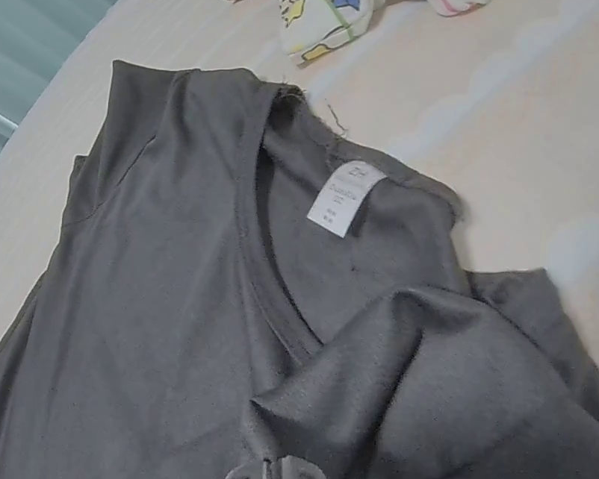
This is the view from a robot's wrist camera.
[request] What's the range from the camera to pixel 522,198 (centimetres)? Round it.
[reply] 12
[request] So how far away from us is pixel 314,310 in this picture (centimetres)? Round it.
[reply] 15
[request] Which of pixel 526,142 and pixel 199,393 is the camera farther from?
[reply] pixel 199,393
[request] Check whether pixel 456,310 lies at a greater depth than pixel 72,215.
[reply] no
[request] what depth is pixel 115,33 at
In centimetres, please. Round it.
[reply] 69
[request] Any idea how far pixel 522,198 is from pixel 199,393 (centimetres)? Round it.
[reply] 15
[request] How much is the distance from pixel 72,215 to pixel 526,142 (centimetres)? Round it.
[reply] 33
